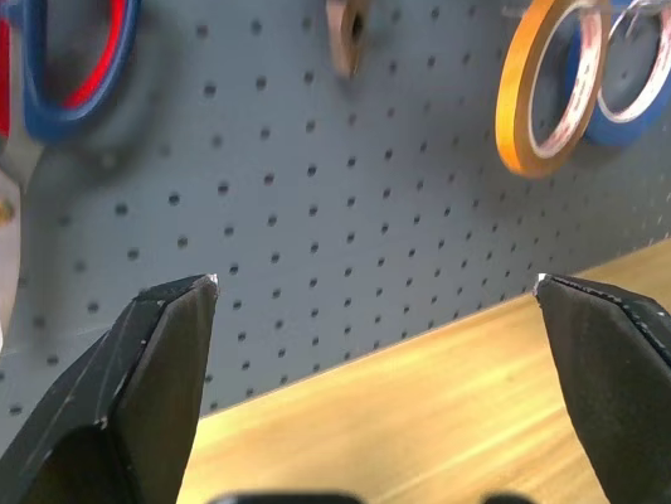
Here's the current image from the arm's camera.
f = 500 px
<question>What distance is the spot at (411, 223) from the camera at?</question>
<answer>0.341 meters</answer>
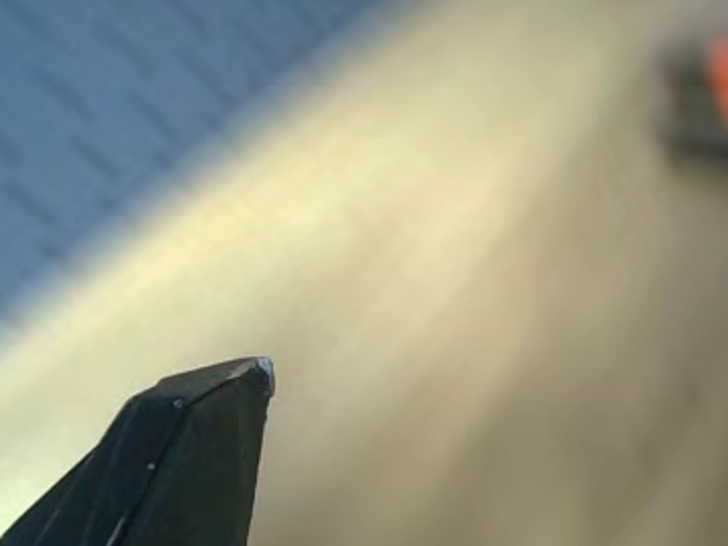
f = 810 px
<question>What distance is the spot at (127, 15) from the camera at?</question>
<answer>0.275 meters</answer>
